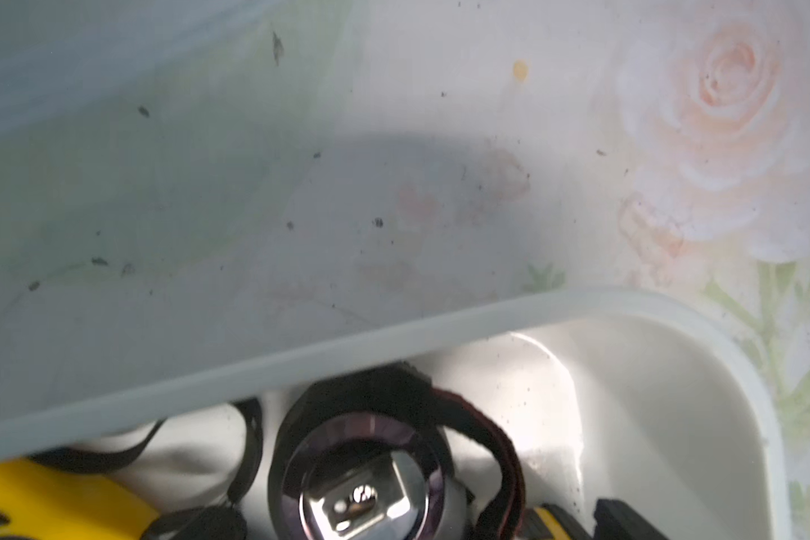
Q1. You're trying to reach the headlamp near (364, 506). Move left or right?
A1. Left

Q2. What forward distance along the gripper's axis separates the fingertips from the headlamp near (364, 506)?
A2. 0.006m

